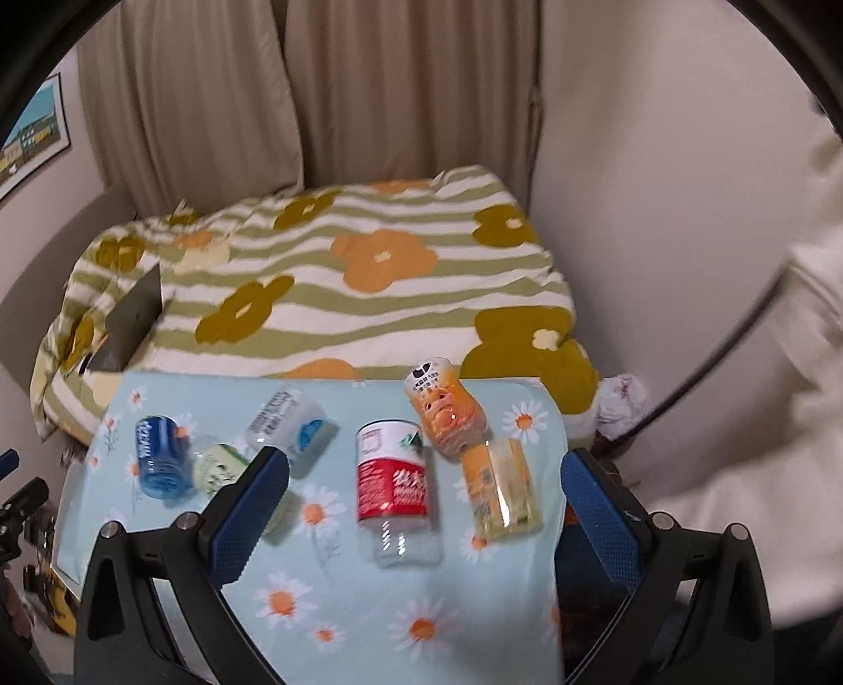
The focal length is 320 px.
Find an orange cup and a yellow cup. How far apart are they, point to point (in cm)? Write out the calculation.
Orange cup: pixel (448, 411), depth ≈ 29.3 cm
Yellow cup: pixel (503, 487), depth ≈ 24.5 cm
Difference across the image ≈ 7.2 cm
Depth difference = 29.3 - 24.5 = 4.8 cm
Straight-line distance = sqrt(difference across the image^2 + depth difference^2) = sqrt(7.2^2 + 4.8^2) = 8.7 cm
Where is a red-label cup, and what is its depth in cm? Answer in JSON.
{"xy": [392, 487], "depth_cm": 24.6}
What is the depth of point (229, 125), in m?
0.94
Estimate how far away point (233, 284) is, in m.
0.84
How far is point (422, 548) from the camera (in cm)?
26.3
